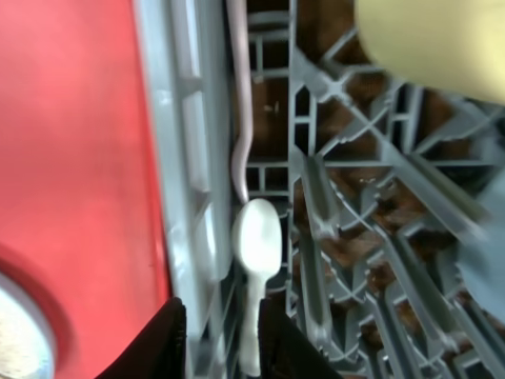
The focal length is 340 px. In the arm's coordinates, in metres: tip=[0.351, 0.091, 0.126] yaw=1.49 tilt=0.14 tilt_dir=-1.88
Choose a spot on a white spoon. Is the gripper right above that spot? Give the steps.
White spoon: at (258, 232)
Spot straight below the gripper: (247, 179)
Offset right in the image ~ 0.007 m
Offset up in the image ~ -0.024 m
Image right, in the arm's axes = (cos(yaw), sin(yaw)) = (cos(1.49), sin(1.49)) = (0.081, 0.997)
Image up, in the arm's axes = (-sin(yaw), cos(yaw)) = (-0.997, 0.081)
Move = offset right * image right + offset up * image up = 0.007 * (0.081, 0.997) + (-0.024) * (-0.997, 0.081) = (0.024, 0.005) m
Target = tip + move = (0.351, 0.091) + (0.024, 0.005) = (0.375, 0.096) m
Distance to move = sqrt(0.024**2 + 0.005**2) = 0.025 m
Lined up (within 0.02 m)? 0.025 >= 0.02, so no
